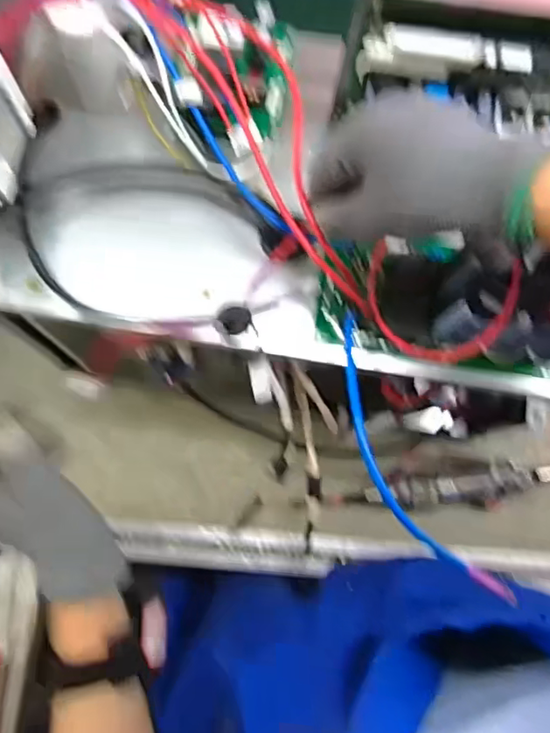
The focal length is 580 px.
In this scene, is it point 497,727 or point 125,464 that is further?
point 125,464

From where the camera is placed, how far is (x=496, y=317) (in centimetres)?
37.0

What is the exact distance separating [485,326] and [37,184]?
1.153ft

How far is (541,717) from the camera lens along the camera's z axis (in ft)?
0.860

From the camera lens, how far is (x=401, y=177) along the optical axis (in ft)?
1.001

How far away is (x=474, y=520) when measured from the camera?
69.1 centimetres

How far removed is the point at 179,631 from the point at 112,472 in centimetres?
18.6

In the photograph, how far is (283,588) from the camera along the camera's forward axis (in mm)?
579

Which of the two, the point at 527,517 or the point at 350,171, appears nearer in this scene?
the point at 350,171

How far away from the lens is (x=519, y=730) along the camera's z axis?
0.840 feet

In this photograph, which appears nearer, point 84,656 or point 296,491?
point 84,656

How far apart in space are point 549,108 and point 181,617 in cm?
57.5

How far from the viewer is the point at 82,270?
490 millimetres

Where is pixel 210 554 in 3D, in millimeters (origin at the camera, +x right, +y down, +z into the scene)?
(-75, 209, 645)

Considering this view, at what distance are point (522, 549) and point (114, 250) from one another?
544mm

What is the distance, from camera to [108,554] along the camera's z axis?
37.6 cm

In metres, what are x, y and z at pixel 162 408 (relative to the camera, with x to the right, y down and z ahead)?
(-0.136, 0.049, 0.673)

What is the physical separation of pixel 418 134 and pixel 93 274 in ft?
1.005

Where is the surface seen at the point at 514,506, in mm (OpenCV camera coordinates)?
(265, 156, 675)

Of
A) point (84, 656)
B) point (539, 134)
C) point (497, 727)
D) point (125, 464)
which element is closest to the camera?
point (497, 727)

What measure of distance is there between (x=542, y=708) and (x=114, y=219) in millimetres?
434

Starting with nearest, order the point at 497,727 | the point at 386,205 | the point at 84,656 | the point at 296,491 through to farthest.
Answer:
the point at 497,727
the point at 386,205
the point at 84,656
the point at 296,491

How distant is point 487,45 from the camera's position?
368 mm
